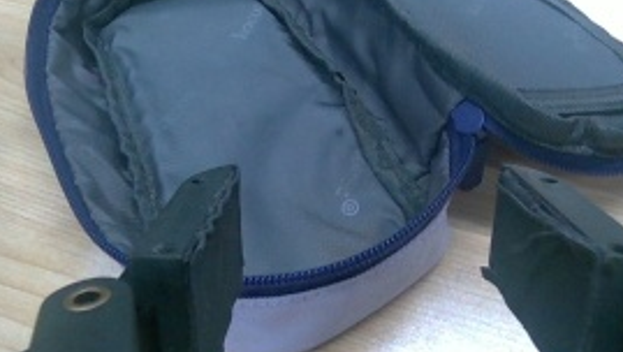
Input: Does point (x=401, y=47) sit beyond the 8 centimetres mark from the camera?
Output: yes
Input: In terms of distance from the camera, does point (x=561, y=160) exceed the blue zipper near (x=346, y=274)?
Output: yes
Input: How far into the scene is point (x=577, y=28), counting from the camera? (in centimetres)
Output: about 21.0 centimetres
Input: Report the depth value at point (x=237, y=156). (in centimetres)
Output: about 21.1 centimetres
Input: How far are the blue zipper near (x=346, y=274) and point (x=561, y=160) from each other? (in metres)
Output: about 0.079 metres
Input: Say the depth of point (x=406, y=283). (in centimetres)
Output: about 16.3 centimetres
